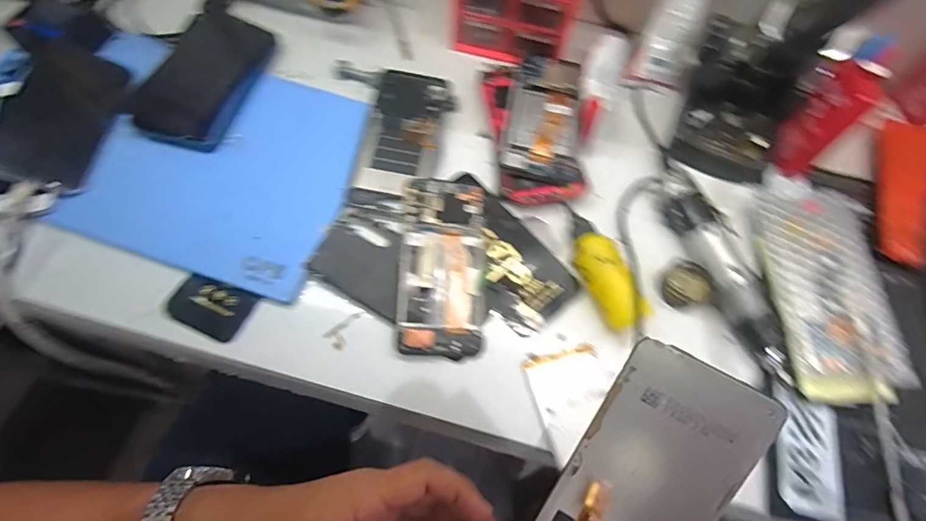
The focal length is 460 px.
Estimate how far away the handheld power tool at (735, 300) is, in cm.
39.1
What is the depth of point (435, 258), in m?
0.39
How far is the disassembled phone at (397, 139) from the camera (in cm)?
45.2
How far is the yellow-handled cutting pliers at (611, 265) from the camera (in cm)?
38.9
